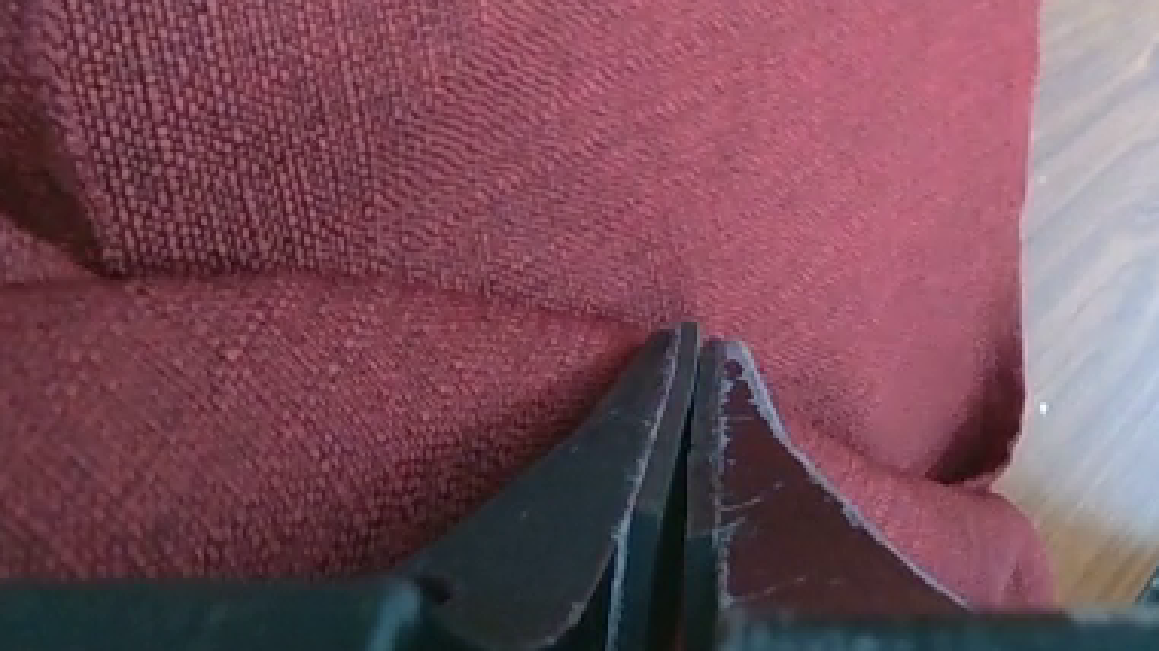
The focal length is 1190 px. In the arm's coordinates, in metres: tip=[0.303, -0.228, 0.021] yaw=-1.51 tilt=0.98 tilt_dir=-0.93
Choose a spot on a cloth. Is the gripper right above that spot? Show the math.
Cloth: at (320, 16)
Going straight down, the gripper lands at: (636, 332)
Offset right in the image ≈ -0.041 m
Offset up in the image ≈ 0.051 m
Image right, in the arm's axes = (cos(yaw), sin(yaw)) = (cos(-1.51), sin(-1.51)) = (0.061, -0.998)
Image up, in the arm's axes = (-sin(yaw), cos(yaw)) = (0.998, 0.061)
Move = offset right × image right + offset up × image up = -0.041 × (0.061, -0.998) + 0.051 × (0.998, 0.061) = (0.048, 0.044) m
New position = tip + move = (0.303, -0.228) + (0.048, 0.044) = (0.351, -0.184) m
Length of the move = √(0.048² + 0.044²) = 0.065 m
Lined up (within 0.02 m)? 0.065 ≥ 0.02, so no
